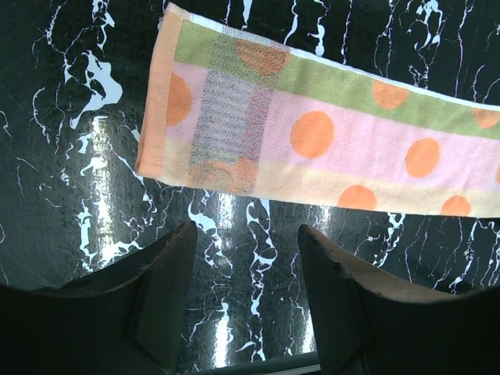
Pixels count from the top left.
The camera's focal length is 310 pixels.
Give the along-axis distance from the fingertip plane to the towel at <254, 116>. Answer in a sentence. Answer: The forward offset of the towel at <254, 116> from the gripper's fingertips along the approach axis is 0.13 meters.
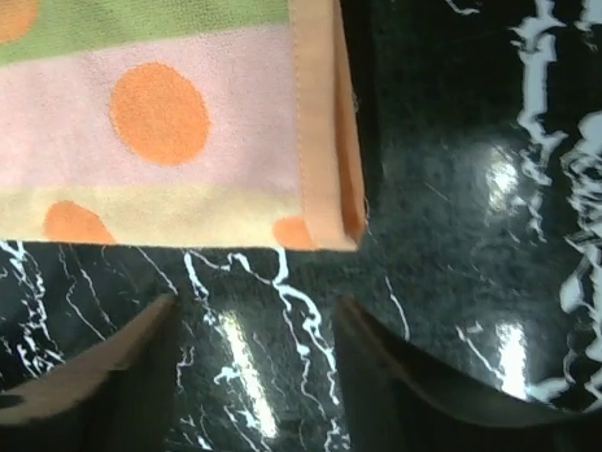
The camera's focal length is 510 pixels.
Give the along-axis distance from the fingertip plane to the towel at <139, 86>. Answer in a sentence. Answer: The forward offset of the towel at <139, 86> from the gripper's fingertips along the approach axis is 0.10 meters.
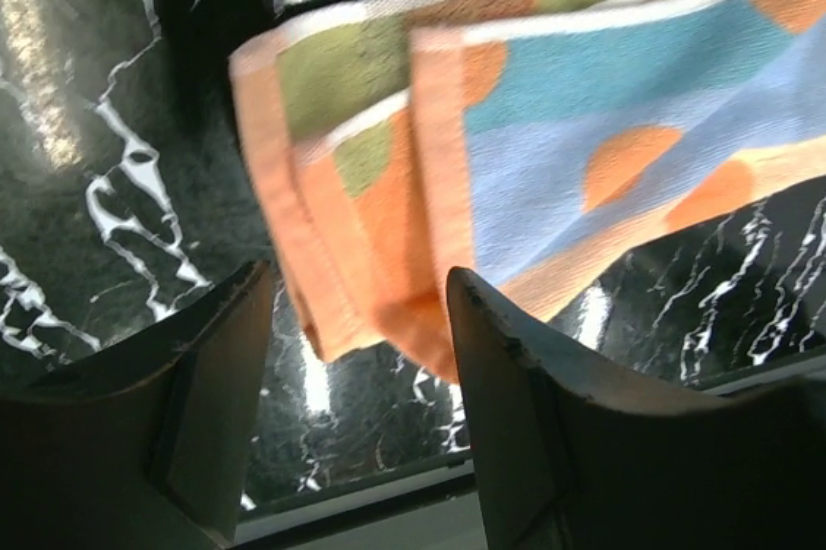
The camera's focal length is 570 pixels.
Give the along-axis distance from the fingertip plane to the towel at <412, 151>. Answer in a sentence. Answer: The forward offset of the towel at <412, 151> from the gripper's fingertips along the approach axis is 0.06 meters.
